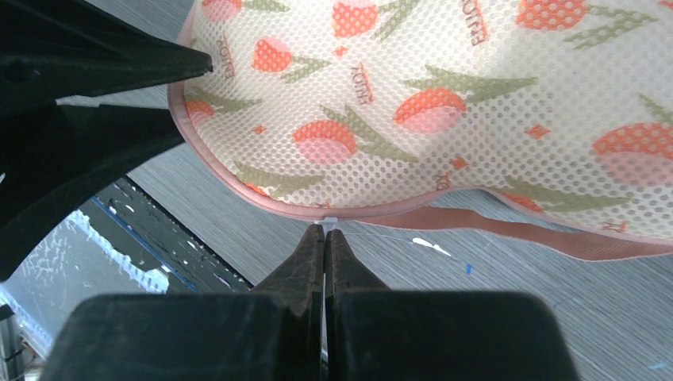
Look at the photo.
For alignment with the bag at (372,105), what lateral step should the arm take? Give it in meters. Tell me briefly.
About 0.022m to the right, I think.
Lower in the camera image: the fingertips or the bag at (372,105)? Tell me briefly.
The fingertips are lower in the camera image.
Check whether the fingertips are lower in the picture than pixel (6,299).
No.
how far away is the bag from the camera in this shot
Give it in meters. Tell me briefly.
Roughly 0.160m.
